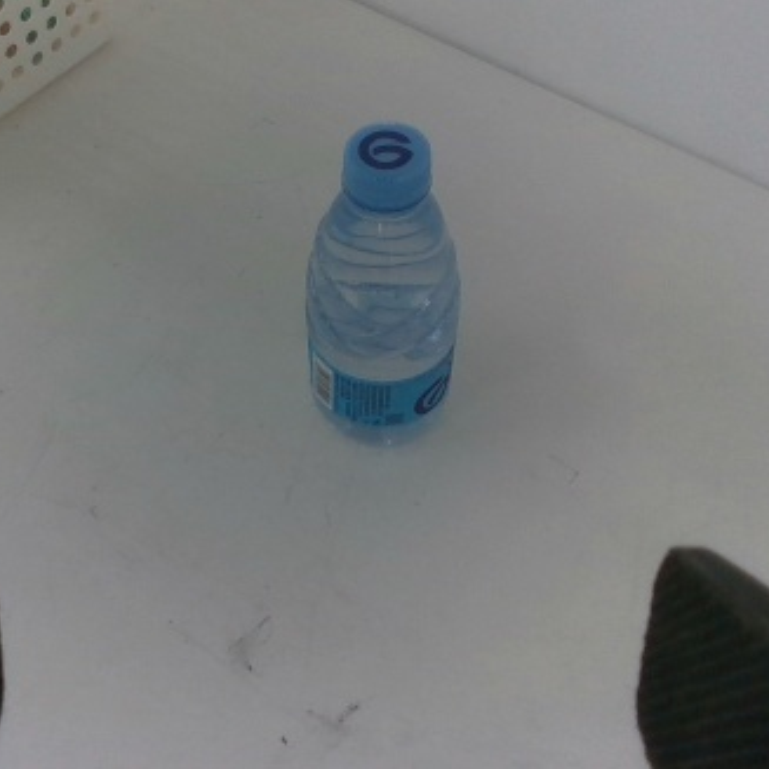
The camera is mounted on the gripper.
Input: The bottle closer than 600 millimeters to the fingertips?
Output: yes
